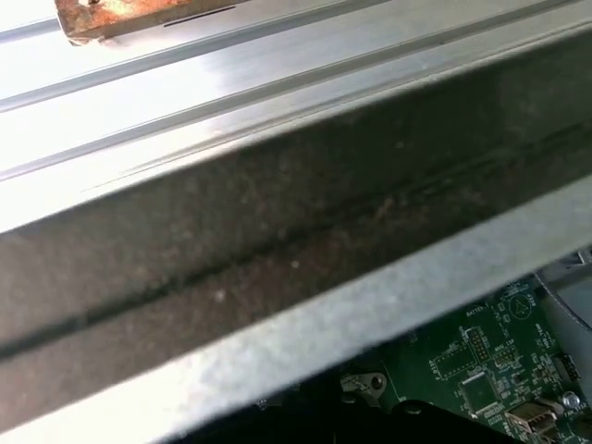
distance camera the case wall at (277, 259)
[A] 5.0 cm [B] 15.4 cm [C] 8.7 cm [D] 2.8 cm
[D] 2.8 cm
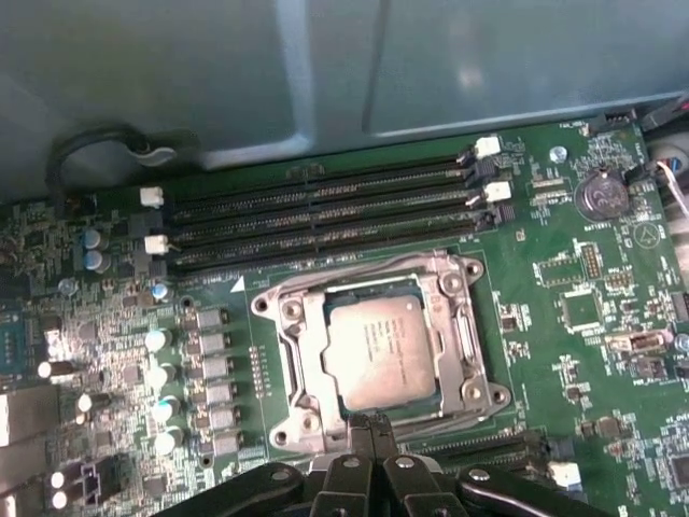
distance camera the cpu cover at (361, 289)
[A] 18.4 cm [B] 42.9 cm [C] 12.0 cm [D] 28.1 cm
[A] 18.4 cm
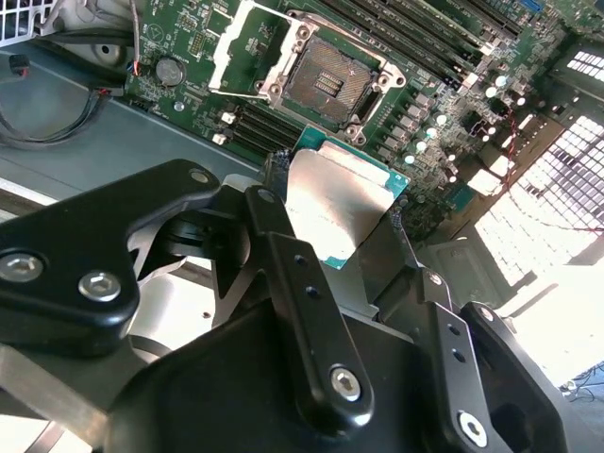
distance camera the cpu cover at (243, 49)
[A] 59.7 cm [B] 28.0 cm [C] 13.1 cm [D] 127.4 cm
[B] 28.0 cm
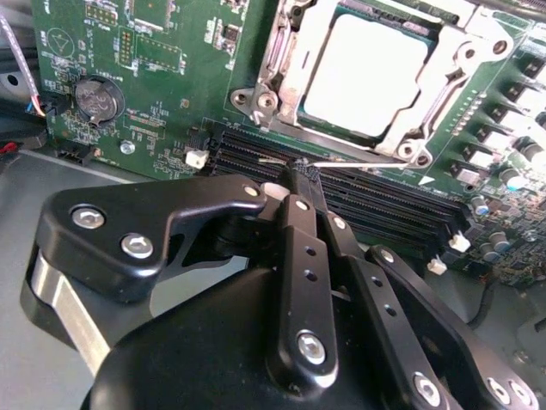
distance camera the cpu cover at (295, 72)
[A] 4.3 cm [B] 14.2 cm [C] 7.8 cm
[B] 14.2 cm
